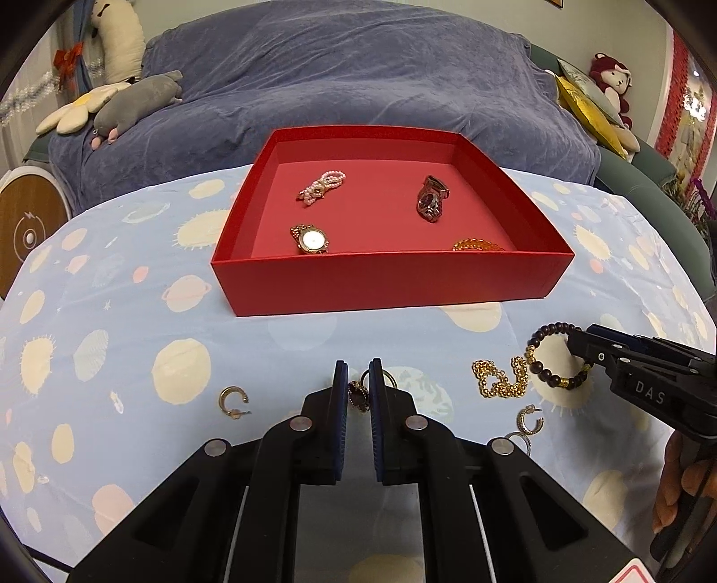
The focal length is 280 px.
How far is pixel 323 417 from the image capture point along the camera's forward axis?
7.9 centimetres

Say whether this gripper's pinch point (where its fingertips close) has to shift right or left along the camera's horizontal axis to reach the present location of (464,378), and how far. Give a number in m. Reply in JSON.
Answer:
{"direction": "right", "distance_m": 0.062}

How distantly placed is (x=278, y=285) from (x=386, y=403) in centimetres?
9.6

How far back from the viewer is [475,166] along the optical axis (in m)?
0.28

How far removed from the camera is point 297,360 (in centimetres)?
15.5

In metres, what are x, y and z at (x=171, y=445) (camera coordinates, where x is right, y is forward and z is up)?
(-0.106, 0.113, -0.081)

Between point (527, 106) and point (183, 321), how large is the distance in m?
1.36

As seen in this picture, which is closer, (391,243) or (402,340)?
(402,340)

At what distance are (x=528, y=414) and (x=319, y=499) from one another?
127 millimetres

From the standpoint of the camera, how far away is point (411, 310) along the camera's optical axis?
0.593ft

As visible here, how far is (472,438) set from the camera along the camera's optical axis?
5.06 inches

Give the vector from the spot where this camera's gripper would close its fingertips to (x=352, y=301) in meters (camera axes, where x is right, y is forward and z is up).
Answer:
(-0.005, 0.039, 0.035)

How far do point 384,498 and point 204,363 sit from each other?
0.418 ft

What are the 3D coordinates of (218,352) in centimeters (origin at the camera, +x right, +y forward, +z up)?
(-8.8, 15.4, -3.1)

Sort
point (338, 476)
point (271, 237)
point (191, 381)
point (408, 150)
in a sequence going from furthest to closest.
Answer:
1. point (408, 150)
2. point (271, 237)
3. point (191, 381)
4. point (338, 476)

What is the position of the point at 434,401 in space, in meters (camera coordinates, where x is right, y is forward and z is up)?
(0.041, 0.143, -0.055)

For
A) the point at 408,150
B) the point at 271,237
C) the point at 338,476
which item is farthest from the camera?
the point at 408,150

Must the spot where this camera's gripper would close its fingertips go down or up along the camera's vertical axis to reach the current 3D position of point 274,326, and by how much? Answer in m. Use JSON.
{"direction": "up", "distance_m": 0.019}

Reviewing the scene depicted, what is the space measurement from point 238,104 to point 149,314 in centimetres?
80.8

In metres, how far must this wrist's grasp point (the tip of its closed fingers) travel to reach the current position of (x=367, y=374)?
0.02

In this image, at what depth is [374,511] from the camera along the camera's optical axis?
0.10 m

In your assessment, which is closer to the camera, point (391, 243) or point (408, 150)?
point (391, 243)

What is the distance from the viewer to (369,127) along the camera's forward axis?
0.29 metres

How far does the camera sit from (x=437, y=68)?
0.83m

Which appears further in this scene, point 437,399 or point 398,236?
point 398,236

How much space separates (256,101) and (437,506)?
3.071 ft

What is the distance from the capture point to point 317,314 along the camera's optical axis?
175mm
